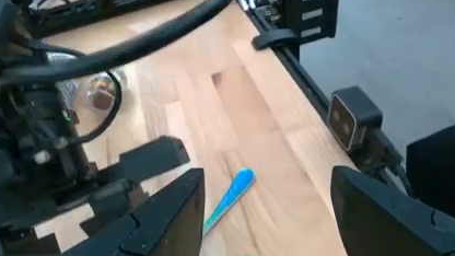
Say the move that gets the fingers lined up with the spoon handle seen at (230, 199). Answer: 13 millimetres to the left and 124 millimetres down in the gripper frame.
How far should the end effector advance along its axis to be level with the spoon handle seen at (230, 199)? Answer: Still 179 millimetres.
